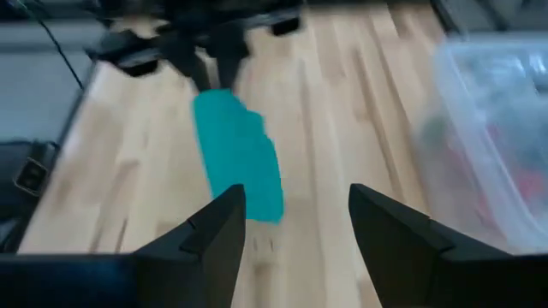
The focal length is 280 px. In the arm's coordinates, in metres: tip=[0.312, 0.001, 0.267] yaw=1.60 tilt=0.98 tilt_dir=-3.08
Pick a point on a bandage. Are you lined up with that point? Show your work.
Bandage: at (235, 158)
Going straight down, the gripper lands at: (292, 298)
Gap right in the image ≈ -0.049 m
Gap up in the image ≈ 0.090 m
Image right, in the arm's axes = (cos(yaw), sin(yaw)) = (cos(1.60), sin(1.60)) = (-0.029, 1.000)
Image up, in the arm's axes = (-sin(yaw), cos(yaw)) = (-1.000, -0.029)
Move = gap right · image right + gap up · image up = -0.049 · (-0.029, 1.000) + 0.090 · (-1.000, -0.029) = (-0.089, -0.052) m
New position = tip + move = (0.312, 0.001) + (-0.089, -0.052) = (0.223, -0.051) m
Length of the move = √((-0.089)² + (-0.052)²) = 0.103 m
Lined up (within 0.02 m)? 0.103 ≥ 0.02, so no
